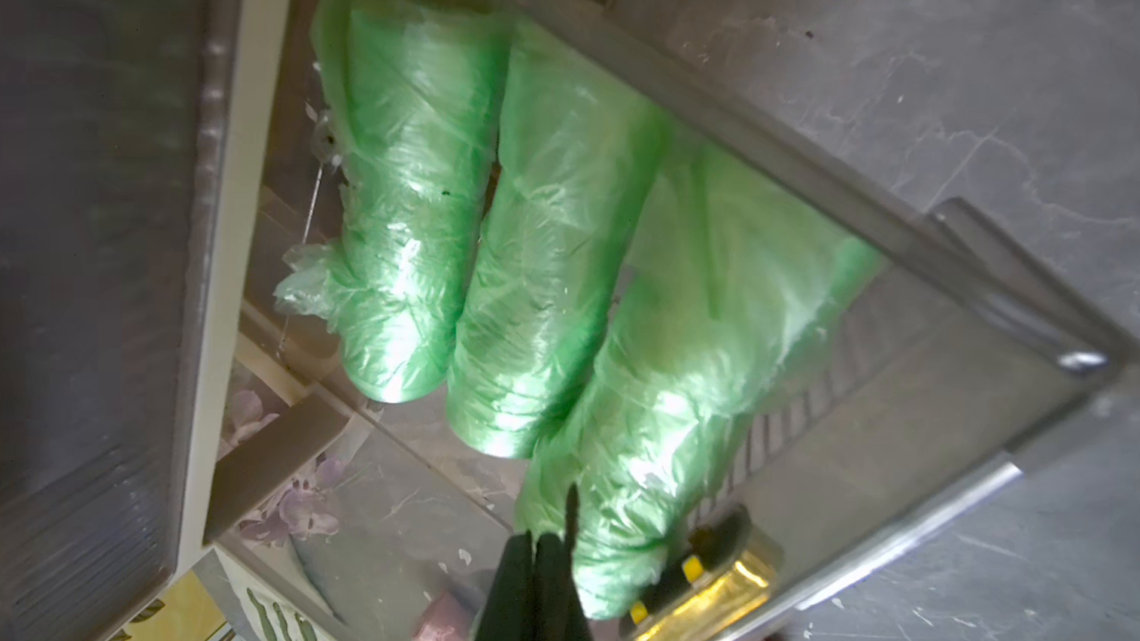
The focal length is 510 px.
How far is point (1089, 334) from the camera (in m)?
0.060
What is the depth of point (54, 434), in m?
0.087
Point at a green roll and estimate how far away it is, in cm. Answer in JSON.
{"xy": [585, 133], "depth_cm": 9.7}
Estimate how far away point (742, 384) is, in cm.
9.8
